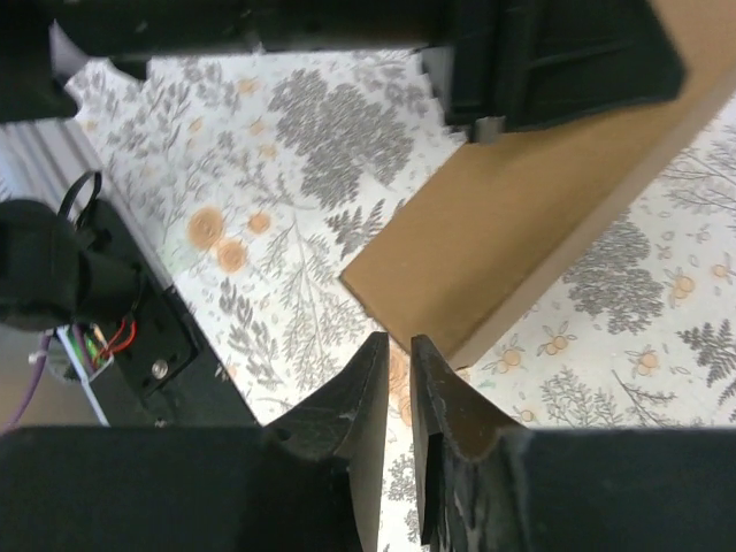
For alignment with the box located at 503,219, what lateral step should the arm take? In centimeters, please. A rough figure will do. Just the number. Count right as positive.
+4
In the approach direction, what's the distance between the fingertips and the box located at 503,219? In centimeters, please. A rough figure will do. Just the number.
7
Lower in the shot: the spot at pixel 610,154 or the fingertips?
the fingertips
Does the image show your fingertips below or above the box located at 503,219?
below
